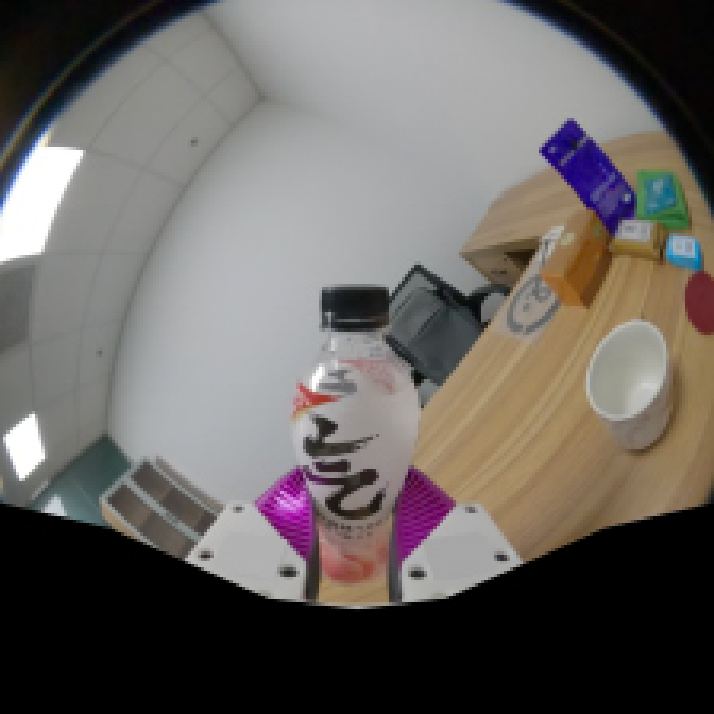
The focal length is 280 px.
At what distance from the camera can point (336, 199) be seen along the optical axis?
1513mm

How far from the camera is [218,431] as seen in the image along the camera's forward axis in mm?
1888

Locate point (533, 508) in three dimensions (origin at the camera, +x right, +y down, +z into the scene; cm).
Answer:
(19.5, 16.9, 22.5)

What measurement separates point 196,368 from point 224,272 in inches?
28.33

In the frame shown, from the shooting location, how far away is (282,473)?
1.934 metres

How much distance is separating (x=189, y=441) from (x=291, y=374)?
1.145 metres

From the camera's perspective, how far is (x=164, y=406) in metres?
1.871

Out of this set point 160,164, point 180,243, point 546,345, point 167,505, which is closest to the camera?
point 546,345

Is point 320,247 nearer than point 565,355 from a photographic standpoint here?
No

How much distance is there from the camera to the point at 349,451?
9.2 centimetres

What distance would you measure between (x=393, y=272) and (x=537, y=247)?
1043 millimetres

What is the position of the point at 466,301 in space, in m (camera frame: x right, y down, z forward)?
(0.495, -0.248, 1.182)

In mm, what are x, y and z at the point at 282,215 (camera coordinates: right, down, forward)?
(-472, -882, 1545)

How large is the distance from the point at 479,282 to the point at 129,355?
2.778 m

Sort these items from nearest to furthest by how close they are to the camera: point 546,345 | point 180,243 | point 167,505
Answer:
1. point 546,345
2. point 180,243
3. point 167,505

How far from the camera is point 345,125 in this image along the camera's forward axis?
1379mm

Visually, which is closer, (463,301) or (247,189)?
(463,301)

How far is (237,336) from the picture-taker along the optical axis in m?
1.722

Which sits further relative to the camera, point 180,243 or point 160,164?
point 180,243

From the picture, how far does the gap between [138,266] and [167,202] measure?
1.807 ft

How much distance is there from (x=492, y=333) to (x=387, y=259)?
1.150 metres

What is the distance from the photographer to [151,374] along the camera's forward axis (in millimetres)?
1814

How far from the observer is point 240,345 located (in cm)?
173.4
